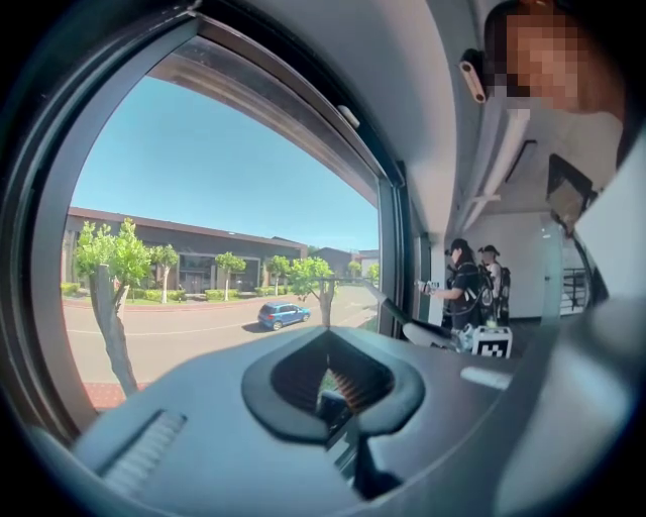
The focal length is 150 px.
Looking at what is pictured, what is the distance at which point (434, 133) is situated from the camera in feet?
1.25

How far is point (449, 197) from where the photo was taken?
779 mm

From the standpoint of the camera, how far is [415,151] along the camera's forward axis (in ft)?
1.62

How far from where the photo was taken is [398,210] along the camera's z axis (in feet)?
1.91

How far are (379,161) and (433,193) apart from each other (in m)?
0.63

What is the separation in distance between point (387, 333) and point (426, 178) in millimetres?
769

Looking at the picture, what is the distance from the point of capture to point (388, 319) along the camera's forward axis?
0.56m

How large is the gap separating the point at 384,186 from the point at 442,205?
0.67 metres

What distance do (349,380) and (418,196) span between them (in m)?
1.06

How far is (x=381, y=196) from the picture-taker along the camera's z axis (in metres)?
0.61

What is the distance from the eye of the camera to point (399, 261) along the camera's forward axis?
0.57m

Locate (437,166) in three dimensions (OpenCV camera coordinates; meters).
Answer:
(0.520, -0.400, 0.540)

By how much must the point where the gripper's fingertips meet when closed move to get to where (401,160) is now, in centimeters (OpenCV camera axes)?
(33.2, -46.2, 44.9)

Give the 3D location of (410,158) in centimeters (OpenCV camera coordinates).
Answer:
(37.2, -40.9, 53.5)

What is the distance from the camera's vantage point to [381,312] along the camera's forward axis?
573 millimetres

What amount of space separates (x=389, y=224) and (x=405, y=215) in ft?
0.27

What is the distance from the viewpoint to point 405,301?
1.834 feet

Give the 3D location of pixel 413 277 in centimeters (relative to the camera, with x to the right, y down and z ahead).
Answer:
(37.0, 9.5, 56.9)
